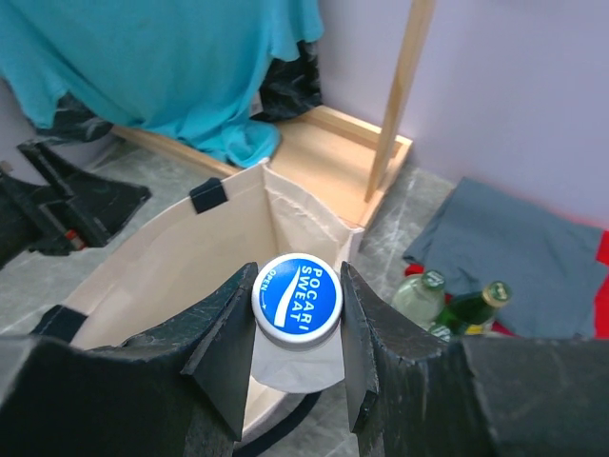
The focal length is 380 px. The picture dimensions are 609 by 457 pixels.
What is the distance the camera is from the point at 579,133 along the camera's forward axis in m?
0.532

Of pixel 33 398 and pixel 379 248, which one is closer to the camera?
pixel 33 398

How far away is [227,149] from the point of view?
27.48 inches

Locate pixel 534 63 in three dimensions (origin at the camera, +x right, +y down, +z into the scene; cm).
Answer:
(30.1, -22.0, 50.0)

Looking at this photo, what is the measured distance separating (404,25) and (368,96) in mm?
155

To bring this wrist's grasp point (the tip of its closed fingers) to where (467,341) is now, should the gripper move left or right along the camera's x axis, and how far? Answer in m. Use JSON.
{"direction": "right", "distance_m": 0.019}

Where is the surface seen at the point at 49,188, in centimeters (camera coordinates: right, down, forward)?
(-22.0, -3.1, 30.9)

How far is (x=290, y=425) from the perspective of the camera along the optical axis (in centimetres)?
40.8

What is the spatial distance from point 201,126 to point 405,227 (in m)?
0.426

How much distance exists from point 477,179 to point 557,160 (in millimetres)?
137

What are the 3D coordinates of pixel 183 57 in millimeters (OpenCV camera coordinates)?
(-205, -269, 593)

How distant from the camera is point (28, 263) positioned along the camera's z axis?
2.039 feet

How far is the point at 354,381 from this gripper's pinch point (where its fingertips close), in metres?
0.066

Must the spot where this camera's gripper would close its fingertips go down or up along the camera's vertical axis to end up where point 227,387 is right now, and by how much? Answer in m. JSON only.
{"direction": "down", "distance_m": 0.023}

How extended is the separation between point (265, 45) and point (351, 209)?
1.017 feet

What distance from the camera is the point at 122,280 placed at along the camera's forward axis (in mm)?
371

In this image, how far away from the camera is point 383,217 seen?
0.683 m

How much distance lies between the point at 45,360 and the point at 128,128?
78.7 cm

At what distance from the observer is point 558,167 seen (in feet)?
1.919

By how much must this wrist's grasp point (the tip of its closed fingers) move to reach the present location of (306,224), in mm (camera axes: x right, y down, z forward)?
(0, -21, 273)

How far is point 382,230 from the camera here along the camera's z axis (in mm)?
668

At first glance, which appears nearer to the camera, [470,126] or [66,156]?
[470,126]

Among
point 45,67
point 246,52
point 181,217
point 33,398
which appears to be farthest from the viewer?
point 246,52

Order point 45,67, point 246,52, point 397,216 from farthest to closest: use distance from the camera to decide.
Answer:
1. point 397,216
2. point 246,52
3. point 45,67

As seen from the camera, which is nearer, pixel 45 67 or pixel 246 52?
pixel 45 67

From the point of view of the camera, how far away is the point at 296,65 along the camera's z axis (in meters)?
0.725

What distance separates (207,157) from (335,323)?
2.008ft
